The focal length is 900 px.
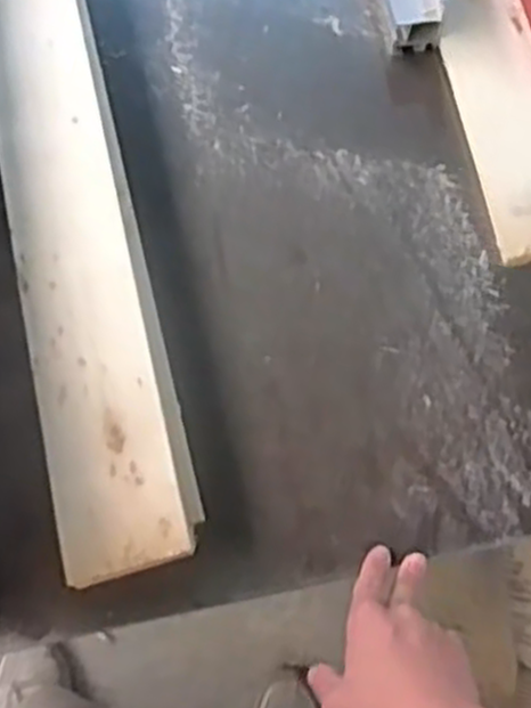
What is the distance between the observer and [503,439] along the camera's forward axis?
0.735 meters

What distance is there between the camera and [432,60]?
0.823m

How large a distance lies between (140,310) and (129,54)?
10.37 inches

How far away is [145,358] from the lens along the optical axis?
0.694 meters

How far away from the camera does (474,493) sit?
724 mm

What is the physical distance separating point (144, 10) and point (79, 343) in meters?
0.339

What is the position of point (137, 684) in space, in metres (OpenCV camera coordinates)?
(-0.172, 0.444, 1.315)

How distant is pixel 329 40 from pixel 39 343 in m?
0.391

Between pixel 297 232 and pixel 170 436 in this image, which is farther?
pixel 297 232

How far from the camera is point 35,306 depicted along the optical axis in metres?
0.694

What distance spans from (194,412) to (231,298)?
0.099 metres

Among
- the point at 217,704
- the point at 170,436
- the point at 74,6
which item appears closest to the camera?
the point at 170,436

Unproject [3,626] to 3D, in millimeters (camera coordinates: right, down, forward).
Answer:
(-183, 189, 681)

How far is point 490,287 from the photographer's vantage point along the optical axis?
0.767 m

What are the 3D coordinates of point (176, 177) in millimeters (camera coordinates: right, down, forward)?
(-78, -156, 786)

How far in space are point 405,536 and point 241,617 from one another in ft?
2.231

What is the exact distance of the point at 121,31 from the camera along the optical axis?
2.654 feet

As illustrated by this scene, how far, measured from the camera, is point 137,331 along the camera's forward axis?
69.7 cm

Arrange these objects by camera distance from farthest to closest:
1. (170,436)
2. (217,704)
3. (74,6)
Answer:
(217,704), (74,6), (170,436)

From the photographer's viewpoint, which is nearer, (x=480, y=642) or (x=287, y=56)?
(x=287, y=56)

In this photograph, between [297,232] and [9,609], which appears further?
[297,232]

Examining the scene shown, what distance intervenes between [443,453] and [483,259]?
17.2 centimetres

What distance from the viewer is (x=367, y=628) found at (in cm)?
61.1
